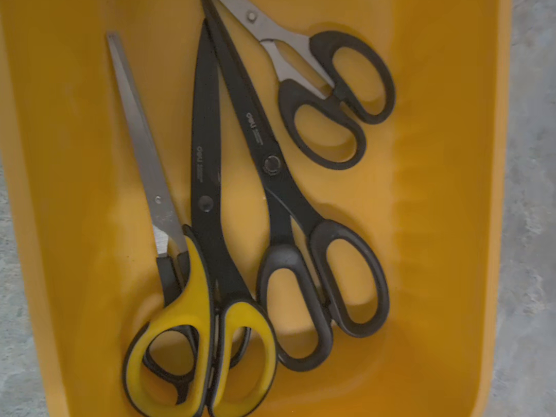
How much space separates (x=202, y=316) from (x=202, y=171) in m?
0.061

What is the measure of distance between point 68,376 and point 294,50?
0.151 metres

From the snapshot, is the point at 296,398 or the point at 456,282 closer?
the point at 456,282

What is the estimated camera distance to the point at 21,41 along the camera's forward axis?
0.346ft

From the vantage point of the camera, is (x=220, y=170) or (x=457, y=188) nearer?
(x=457, y=188)

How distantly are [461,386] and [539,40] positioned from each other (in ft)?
0.598

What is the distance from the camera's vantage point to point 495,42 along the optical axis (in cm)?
12.2

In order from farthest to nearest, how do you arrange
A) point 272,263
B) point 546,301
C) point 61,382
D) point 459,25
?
1. point 546,301
2. point 272,263
3. point 459,25
4. point 61,382

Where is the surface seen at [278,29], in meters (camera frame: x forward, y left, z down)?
(0.165, -0.001, -0.075)

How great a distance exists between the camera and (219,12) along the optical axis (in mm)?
161

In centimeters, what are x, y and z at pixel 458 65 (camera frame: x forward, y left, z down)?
(13.9, -7.3, -5.3)

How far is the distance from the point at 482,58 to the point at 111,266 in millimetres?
166

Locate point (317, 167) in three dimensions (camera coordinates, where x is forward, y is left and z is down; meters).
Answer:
(0.173, -0.020, -0.018)

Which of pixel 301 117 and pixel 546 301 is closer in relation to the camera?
pixel 301 117

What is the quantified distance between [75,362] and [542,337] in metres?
0.267

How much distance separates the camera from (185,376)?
0.164 meters

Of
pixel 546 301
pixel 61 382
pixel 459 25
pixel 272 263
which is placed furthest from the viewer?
pixel 546 301

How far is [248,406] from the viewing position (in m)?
0.155

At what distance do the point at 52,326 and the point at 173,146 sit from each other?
0.275ft

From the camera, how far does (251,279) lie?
0.173m

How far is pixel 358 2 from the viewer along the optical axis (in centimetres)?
17.0

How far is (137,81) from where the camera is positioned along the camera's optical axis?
0.519 feet

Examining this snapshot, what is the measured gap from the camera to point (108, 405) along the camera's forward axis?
0.137 meters
